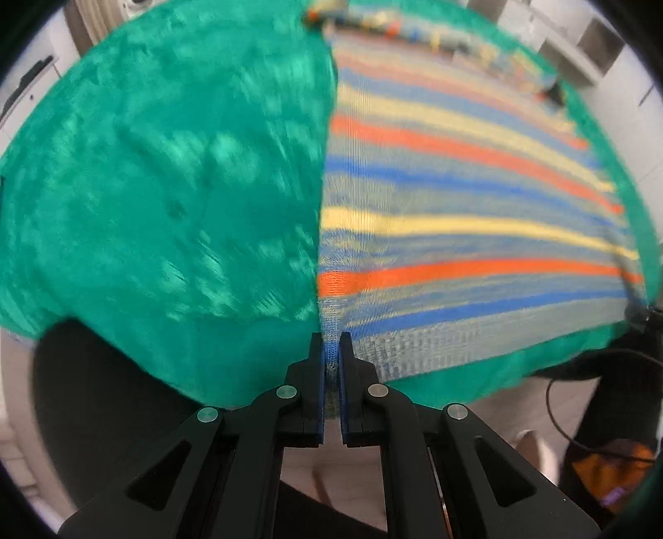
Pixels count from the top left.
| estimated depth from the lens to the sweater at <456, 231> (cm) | 13.5 |
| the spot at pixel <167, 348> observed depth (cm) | 11.4 |
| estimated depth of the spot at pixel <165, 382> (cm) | 11.9 |
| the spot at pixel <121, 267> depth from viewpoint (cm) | 10.9 |
